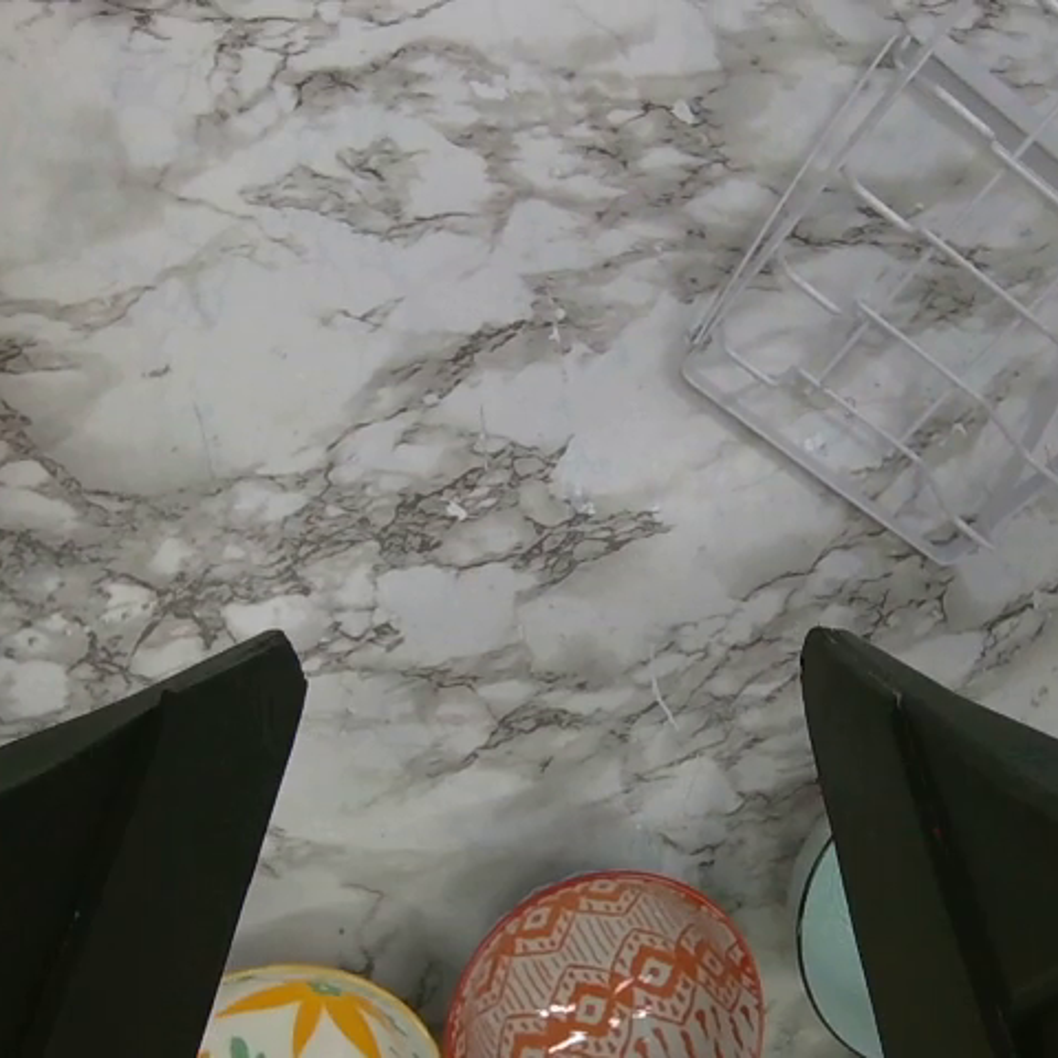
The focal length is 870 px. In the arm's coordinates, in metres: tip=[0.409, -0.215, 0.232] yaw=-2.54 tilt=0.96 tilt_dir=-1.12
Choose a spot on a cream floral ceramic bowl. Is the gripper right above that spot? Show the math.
Cream floral ceramic bowl: pixel (278, 1012)
Spot straight below the gripper: (466, 619)
Error right in the image ≈ -0.072 m
Error up in the image ≈ -0.149 m
Image right, in the arm's axes = (cos(yaw), sin(yaw)) = (cos(-2.54), sin(-2.54)) = (-0.824, -0.566)
Image up, in the arm's axes = (-sin(yaw), cos(yaw)) = (0.566, -0.824)
Move = error right · image right + error up · image up = -0.072 · (-0.824, -0.566) + (-0.149) · (0.566, -0.824) = (-0.025, 0.164) m
New position = tip + move = (0.409, -0.215) + (-0.025, 0.164) = (0.384, -0.051) m
Length of the move = √((-0.025)² + 0.164²) = 0.166 m
Lined up (within 0.02 m)? 0.166 ≥ 0.02, so no
